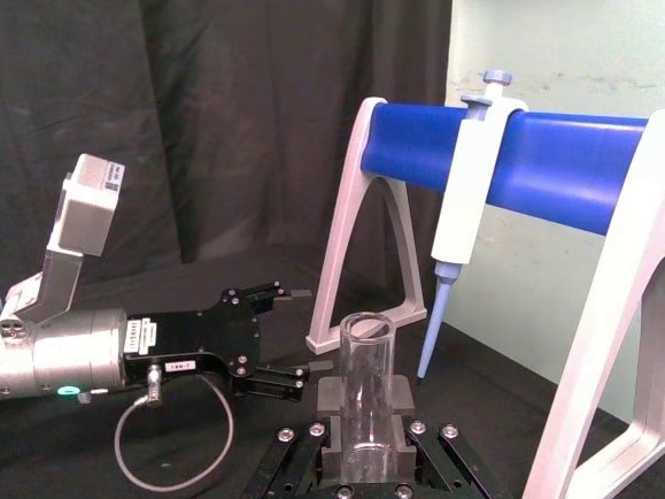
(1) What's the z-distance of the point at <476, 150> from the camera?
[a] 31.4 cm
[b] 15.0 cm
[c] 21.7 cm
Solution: a
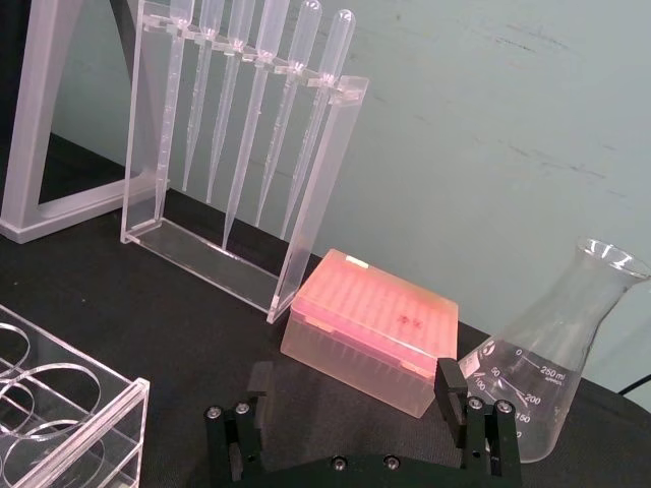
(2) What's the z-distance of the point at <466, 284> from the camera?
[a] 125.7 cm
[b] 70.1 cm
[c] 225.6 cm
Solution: b
